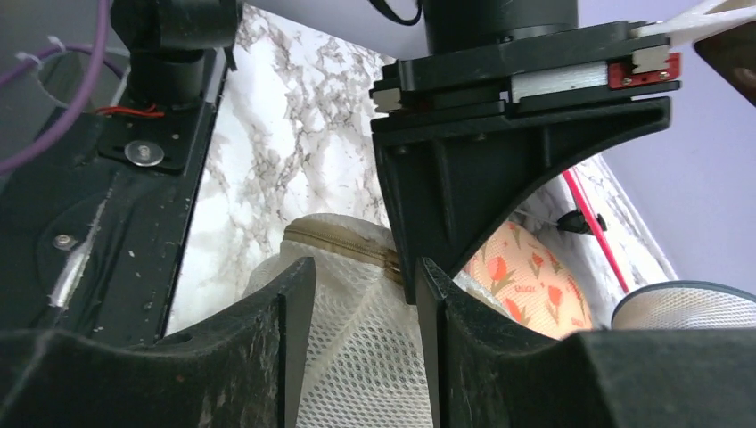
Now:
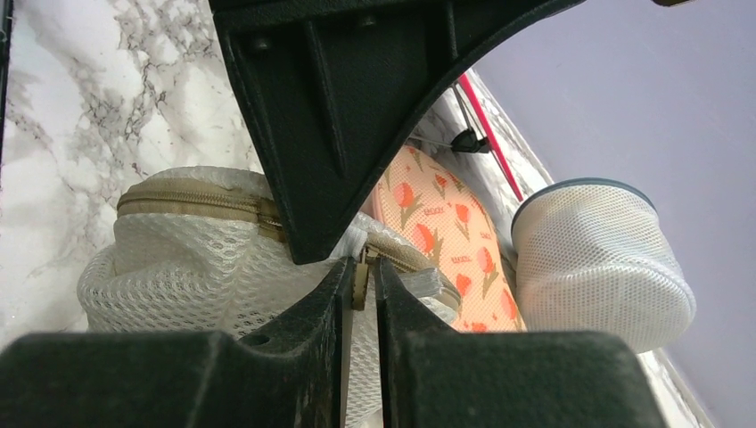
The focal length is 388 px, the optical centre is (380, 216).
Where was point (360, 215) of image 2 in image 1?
moved
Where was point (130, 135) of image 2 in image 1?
[280, 187]
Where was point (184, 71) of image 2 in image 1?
[327, 138]
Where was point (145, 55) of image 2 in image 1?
[300, 124]
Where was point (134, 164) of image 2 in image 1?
[278, 210]
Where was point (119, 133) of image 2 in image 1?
[272, 184]
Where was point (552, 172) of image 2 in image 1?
[674, 263]
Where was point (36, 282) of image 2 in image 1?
[201, 291]
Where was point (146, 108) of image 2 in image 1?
[294, 166]
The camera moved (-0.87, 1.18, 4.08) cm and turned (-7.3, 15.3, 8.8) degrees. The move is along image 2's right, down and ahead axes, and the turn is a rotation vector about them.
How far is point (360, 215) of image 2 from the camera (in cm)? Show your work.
In image 1: it moved, so can't triangulate
Estimated depth ~ 14.4 cm
